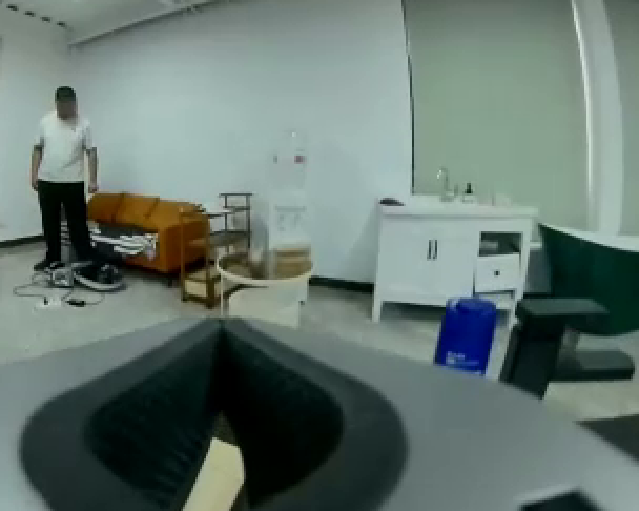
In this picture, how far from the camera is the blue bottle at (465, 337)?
350 millimeters

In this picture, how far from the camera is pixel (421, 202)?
2582 millimeters

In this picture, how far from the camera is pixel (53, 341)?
1569 millimeters

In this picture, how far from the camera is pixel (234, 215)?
3080 millimeters

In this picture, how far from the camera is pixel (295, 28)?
2508 millimeters

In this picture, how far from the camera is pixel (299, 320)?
2444 millimeters

